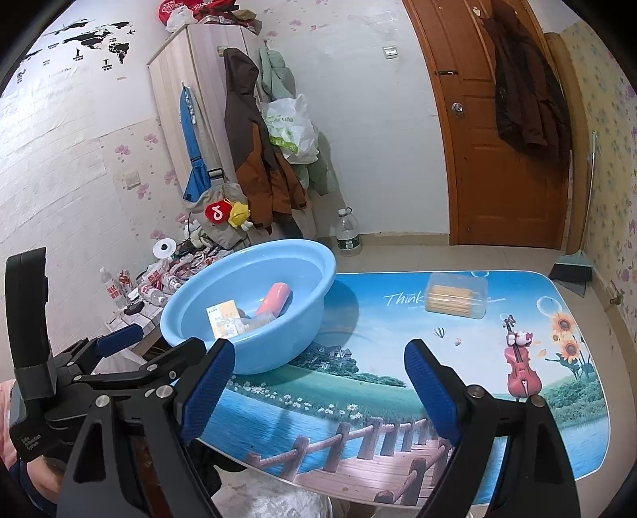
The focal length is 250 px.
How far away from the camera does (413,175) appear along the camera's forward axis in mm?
1362

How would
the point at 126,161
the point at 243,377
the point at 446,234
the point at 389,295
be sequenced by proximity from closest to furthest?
the point at 243,377, the point at 389,295, the point at 126,161, the point at 446,234

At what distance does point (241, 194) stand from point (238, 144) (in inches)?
9.45

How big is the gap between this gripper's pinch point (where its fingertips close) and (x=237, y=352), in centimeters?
12.8

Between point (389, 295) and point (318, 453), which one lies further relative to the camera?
point (389, 295)

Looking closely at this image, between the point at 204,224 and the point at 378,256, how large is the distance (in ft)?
3.579

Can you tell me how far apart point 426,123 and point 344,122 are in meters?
0.521

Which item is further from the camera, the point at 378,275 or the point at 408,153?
the point at 408,153

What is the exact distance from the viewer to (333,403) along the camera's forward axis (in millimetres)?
233

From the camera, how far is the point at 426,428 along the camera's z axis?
0.588ft

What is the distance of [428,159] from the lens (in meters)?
1.264

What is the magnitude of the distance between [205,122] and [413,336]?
118.9 cm

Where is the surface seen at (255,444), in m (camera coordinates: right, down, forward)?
(-0.066, 0.177, 0.203)

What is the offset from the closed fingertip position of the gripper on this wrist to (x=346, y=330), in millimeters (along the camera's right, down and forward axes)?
(37, 41, 201)

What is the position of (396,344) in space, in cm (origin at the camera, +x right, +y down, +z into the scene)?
(9.6, 8.7, 28.5)

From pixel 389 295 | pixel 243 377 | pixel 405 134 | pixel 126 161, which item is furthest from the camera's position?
pixel 405 134

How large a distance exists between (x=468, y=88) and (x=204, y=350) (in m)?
1.620

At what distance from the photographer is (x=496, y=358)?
8.52 inches

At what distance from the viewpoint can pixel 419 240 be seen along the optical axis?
1.572 metres

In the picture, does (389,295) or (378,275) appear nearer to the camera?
(389,295)

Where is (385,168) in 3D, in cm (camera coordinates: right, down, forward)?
(42.0, -67.0, 141.4)

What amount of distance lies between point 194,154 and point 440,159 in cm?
136.4

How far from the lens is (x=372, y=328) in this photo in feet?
1.050

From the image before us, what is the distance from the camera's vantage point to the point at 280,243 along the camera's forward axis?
41.4cm

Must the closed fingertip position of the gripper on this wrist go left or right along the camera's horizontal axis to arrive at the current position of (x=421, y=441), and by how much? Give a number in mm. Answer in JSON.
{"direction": "right", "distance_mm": 92}

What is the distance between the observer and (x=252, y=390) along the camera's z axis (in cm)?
27.0

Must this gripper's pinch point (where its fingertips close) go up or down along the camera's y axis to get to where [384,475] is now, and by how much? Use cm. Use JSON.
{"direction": "down", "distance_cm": 13.6}
